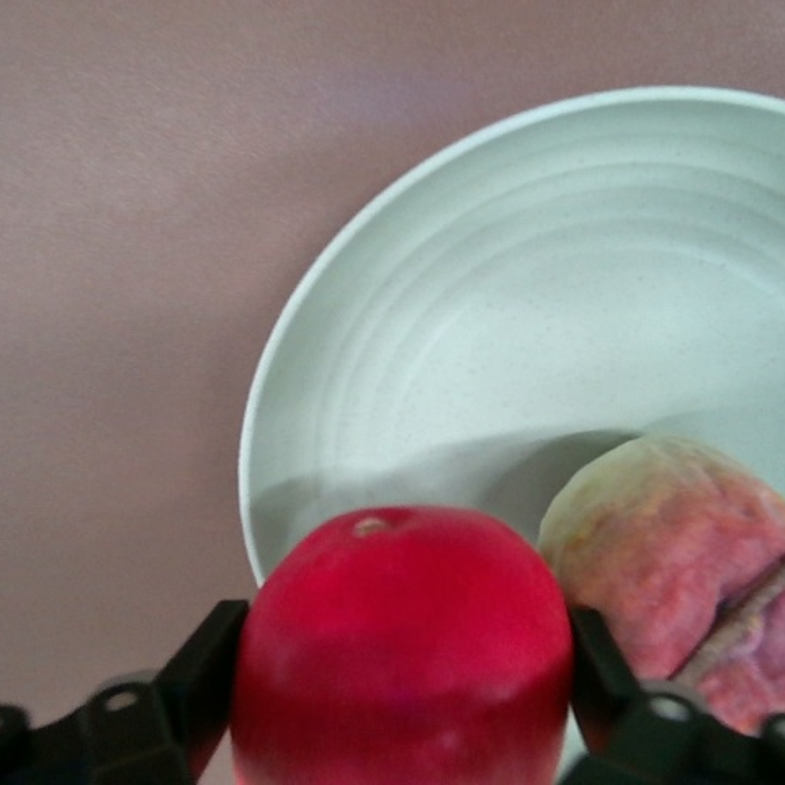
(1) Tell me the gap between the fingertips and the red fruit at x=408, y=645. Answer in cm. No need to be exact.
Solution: 5 centimeters
